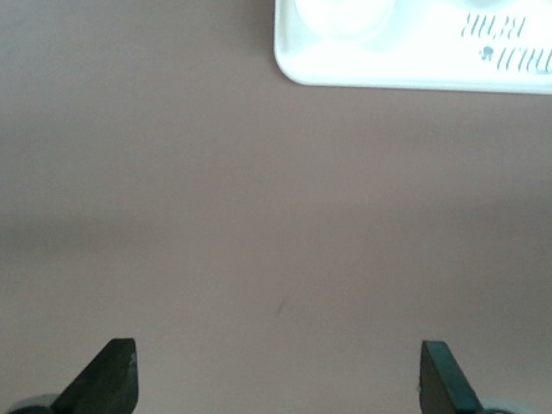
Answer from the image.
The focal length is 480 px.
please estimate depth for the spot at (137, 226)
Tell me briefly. 48.0 cm from the camera.
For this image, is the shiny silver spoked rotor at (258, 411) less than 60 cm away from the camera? No shiny silver spoked rotor in view, so I can't say.
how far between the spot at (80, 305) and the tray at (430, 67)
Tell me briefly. Roughly 42.1 cm.
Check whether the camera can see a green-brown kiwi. Nope
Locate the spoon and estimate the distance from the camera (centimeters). I don't see a spoon.
